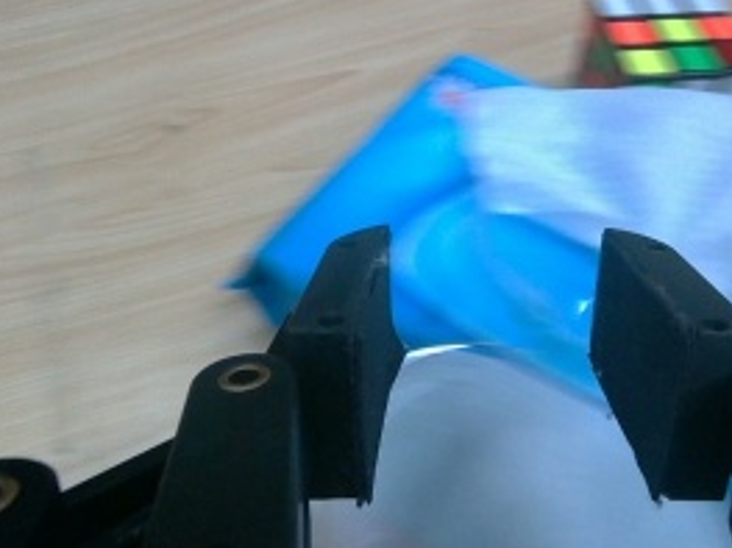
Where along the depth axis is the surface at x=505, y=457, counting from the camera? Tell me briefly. I'd estimate 7.4 inches.
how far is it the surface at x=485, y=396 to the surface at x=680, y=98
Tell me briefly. Around 5.6 inches, point to point.
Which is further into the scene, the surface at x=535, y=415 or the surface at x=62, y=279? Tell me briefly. Farther: the surface at x=62, y=279
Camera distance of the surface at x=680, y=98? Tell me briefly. 8.8 inches, roughly.
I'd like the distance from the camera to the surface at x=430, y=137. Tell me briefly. It's about 10.0 inches away.
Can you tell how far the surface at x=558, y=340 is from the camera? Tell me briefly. Maybe 8.2 inches.
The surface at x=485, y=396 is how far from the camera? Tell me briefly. I'd estimate 7.9 inches.
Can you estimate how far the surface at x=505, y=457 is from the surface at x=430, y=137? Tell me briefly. Close to 5.3 inches.
